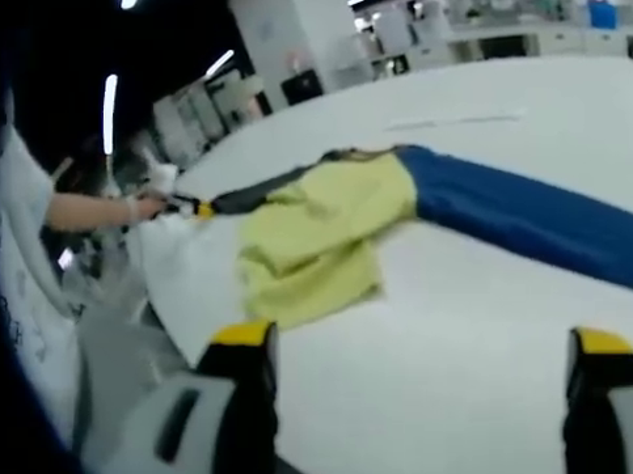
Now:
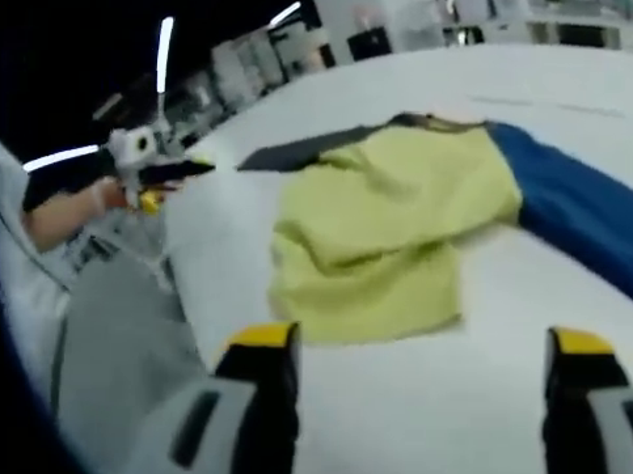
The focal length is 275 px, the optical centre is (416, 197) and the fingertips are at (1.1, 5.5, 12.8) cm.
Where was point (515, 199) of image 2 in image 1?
[411, 201]
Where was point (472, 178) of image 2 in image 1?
[379, 192]
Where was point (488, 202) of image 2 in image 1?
[391, 207]
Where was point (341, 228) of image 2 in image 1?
[287, 245]
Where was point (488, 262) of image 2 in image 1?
[396, 250]
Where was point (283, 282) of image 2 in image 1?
[250, 292]
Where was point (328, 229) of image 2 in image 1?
[278, 248]
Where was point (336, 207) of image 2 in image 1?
[283, 232]
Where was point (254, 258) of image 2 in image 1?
[226, 280]
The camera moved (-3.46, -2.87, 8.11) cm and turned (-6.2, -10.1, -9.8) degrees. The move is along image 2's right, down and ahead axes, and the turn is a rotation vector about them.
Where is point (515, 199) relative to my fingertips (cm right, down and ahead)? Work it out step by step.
Same point in image 1: (411, 201)
Lens distortion: too large to triangulate
Estimated depth ≈ 23.7 cm
Right of the camera ≈ 8.9 cm
Down from the camera ≈ 0.2 cm
From the fingertips = (right, down, depth) − fingertips = (8.9, 0.2, 23.7) − (1.1, 5.5, 12.8) = (7.8, -5.3, 10.9) cm
Is that point where the fingertips would close? no
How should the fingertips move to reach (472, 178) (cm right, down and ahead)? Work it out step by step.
Same point in image 1: (379, 192)
Lens distortion: small
With the camera's turn undone = (379, 192) rotated by (6.2, 10.1, 9.8) degrees = (431, 160)
Disparity in x = 431 − 472 = -41 px
Pixels from centre = 431 − 416 = 15 px
Depth = (focal length × move right − pixels from centre × move ahead) / disparity = (275 × (-3.46) − 15 × 8.11) / (-41) = (-951.5 − 121.65) / (-41) = -1073.15 / (-41) = 26.2 cm
Right of the camera = (x − centre x) × depth / focal length = (472 − 416) × 26.2 / 275 = 5.3 cm
Down from the camera = (y − centre y) × depth / focal length = (178 − 197) × 26.2 / 275 = -1.8 cm
From the fingertips = (right, down, depth) − fingertips = (5.3, -1.8, 26.2) − (1.1, 5.5, 12.8) = (4.2, -7.3, 13.4) cm
Is that point where the fingertips would close? no
